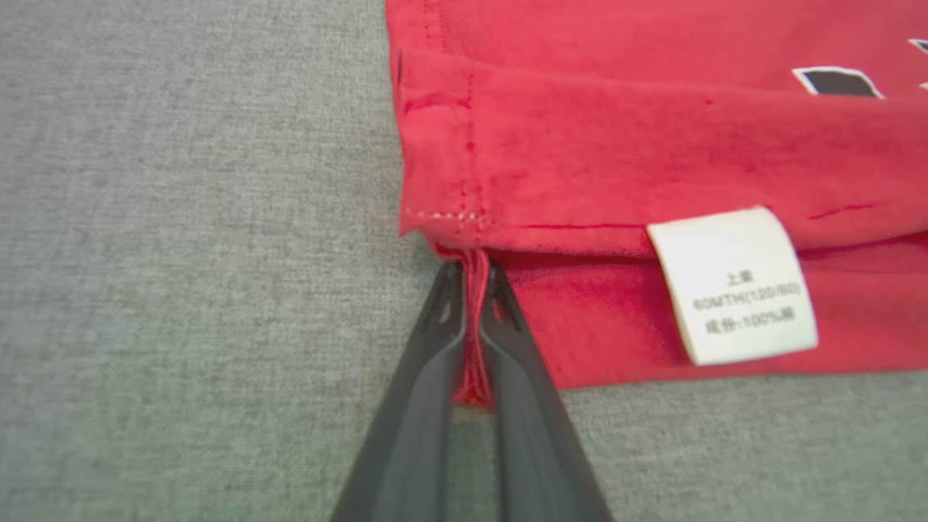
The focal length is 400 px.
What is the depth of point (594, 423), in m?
0.084
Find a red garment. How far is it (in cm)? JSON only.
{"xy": [611, 111], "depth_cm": 10.3}
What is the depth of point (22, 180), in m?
0.093
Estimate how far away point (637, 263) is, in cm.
9.9
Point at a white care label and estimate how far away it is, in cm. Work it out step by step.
Position in the image: (725, 252)
Edges: (715, 215), (755, 359)
Span in pixels = sqrt((755 - 715)^2 + (359 - 215)^2) = 149 px
True span ≈ 3.2 cm
Distance from the camera = focal length * true span / span in pixels = 400 * 3.2 / 149 = 8.6 cm
